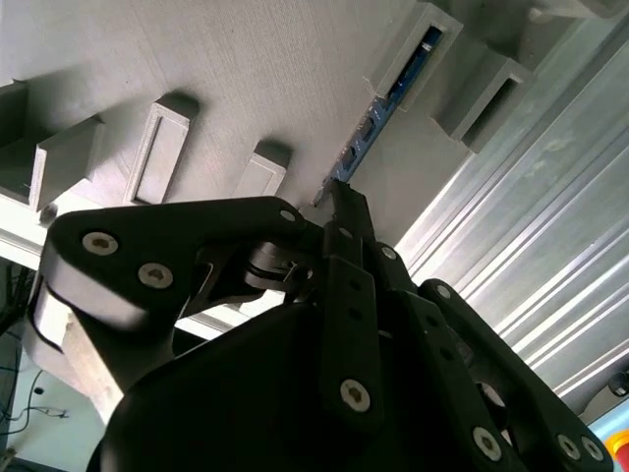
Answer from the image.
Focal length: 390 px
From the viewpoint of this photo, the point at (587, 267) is 223 mm away.
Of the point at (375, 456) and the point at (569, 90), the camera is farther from the point at (569, 90).
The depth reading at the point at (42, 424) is 1636 mm.
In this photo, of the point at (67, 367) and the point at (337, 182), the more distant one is the point at (337, 182).
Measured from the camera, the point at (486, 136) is 156 mm away.
